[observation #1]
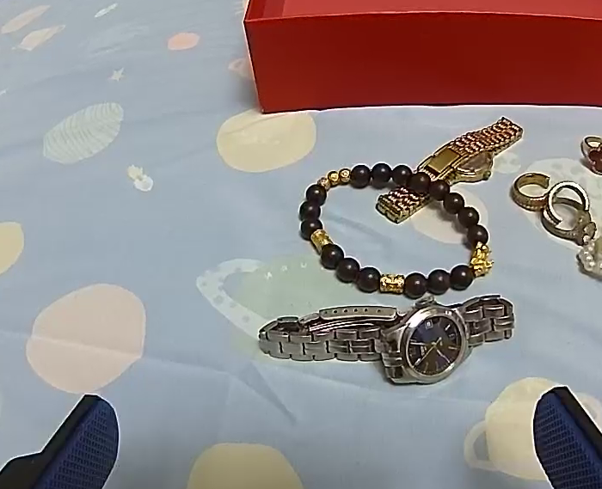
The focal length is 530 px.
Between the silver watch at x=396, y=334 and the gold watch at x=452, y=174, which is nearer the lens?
The silver watch is the nearer one.
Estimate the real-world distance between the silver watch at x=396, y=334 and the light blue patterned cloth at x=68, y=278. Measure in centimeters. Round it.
About 13 cm apart.
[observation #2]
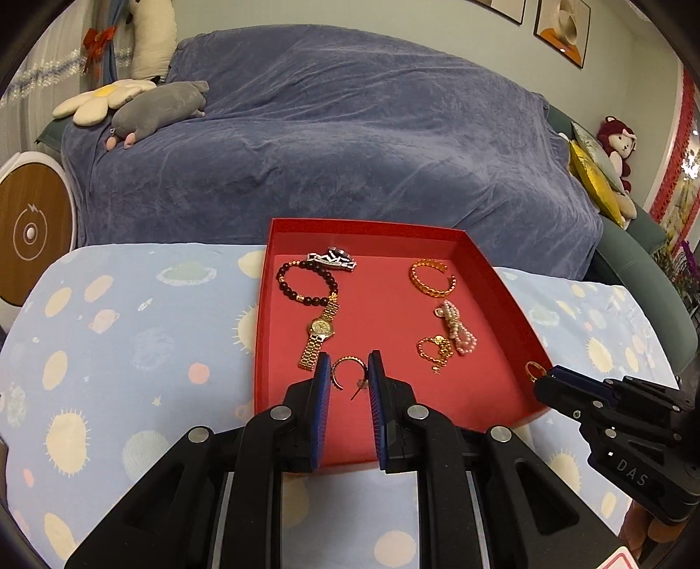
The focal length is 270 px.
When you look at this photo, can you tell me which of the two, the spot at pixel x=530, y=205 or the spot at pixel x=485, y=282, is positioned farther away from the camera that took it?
The spot at pixel x=530, y=205.
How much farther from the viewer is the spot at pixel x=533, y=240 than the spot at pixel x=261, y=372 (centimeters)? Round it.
Close to 63 cm.
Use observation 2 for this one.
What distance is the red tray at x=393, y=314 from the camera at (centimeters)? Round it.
Close to 27 cm.
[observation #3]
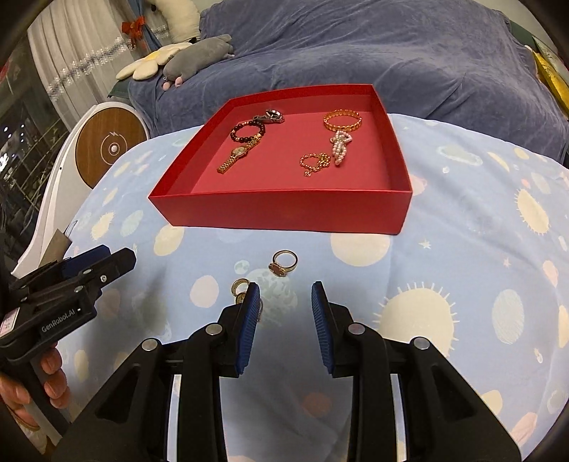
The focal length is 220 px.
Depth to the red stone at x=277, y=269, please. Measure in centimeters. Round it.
It's roughly 17 cm from the lens.
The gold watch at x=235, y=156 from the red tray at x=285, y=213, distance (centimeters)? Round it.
approx 15 cm
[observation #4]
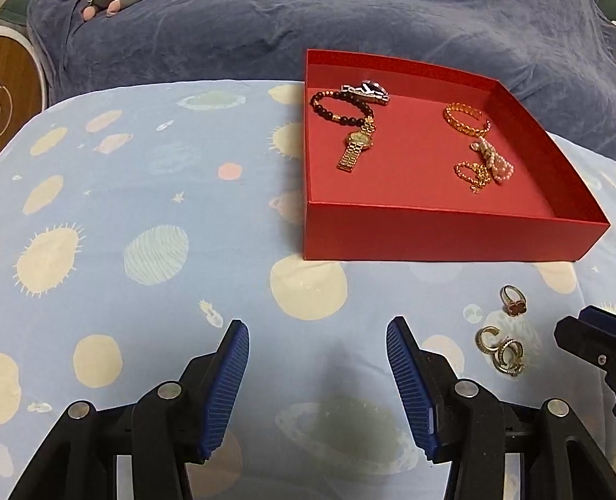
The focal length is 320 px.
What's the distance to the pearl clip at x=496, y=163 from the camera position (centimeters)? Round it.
Somewhere near 26 cm.
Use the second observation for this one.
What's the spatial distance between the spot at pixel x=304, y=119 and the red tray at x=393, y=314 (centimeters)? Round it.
Straight line: 91 cm.
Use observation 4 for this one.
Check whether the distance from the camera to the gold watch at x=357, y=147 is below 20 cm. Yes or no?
No
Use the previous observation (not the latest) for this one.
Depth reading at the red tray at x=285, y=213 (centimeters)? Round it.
I'd estimate 17 cm.
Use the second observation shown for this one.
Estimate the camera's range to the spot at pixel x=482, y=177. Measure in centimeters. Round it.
74 cm, roughly.
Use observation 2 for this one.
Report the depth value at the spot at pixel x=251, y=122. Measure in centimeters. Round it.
Close to 76 cm.
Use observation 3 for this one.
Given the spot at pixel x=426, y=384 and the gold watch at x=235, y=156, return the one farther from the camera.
The gold watch at x=235, y=156 sits farther back.
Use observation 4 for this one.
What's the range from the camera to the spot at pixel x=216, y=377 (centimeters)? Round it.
Depth: 9 cm.
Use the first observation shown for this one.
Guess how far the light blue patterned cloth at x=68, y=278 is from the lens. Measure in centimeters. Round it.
Roughly 20 cm from the viewpoint.
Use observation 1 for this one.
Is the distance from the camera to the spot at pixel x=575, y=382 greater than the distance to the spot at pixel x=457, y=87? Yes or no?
No
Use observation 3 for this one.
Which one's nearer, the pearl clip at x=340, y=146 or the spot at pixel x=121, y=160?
The pearl clip at x=340, y=146, I think.
